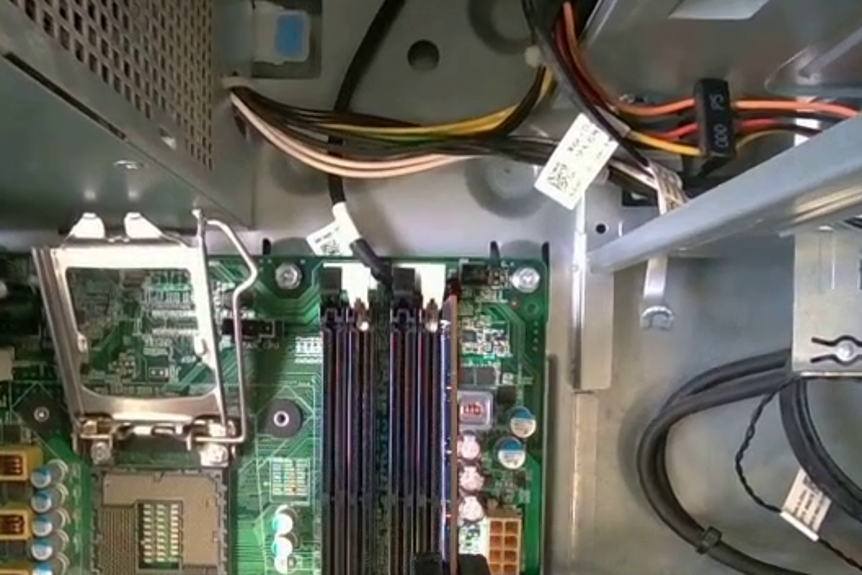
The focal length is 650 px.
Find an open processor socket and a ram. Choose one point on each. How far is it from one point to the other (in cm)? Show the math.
Open processor socket: at (151, 530), depth ≈ 20.0 cm
Ram: at (451, 451), depth ≈ 18.9 cm
Offset in the image plane ≈ 9.6 cm
Depth offset = 20.0 - 18.9 = 1.1 cm
Distance = sqrt(offset in the image plane^2 + depth offset^2) = sqrt(9.6^2 + 1.1^2) = 9.7 cm
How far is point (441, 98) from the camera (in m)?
0.202
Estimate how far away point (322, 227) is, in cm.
20.3
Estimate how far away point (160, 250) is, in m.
0.171
